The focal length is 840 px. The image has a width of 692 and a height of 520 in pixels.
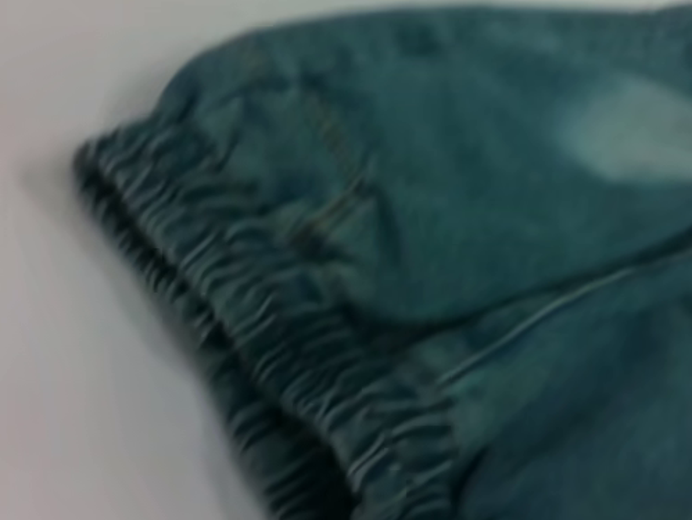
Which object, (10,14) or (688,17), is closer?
(10,14)

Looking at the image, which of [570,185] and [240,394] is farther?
[570,185]

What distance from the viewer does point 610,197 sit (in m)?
0.379

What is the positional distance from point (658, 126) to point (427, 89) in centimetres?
14.0

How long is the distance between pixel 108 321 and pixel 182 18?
16.6 centimetres

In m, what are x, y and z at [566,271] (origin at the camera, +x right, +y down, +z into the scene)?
(0.087, 0.004, 0.334)

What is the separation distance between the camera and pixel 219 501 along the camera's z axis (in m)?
0.241

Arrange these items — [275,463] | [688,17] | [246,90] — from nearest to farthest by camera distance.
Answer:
[275,463], [246,90], [688,17]

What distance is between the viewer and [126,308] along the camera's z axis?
0.881 ft

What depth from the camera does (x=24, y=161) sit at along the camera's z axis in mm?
289

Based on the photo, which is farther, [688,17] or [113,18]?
[688,17]

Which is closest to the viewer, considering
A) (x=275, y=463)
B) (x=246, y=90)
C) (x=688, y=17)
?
(x=275, y=463)

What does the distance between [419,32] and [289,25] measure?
74 mm

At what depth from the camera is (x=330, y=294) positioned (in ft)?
0.917

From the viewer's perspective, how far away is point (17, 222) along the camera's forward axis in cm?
27.2

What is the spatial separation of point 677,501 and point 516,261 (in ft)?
0.339

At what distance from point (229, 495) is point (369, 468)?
0.135ft

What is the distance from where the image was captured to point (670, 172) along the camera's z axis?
409 millimetres

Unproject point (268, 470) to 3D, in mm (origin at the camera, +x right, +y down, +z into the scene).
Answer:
(-23, 62, 248)

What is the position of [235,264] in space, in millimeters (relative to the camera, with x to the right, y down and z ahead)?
(-35, 1, 270)

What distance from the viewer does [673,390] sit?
333 mm

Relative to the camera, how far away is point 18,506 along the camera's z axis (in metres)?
0.218

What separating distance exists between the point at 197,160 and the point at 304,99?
0.205ft
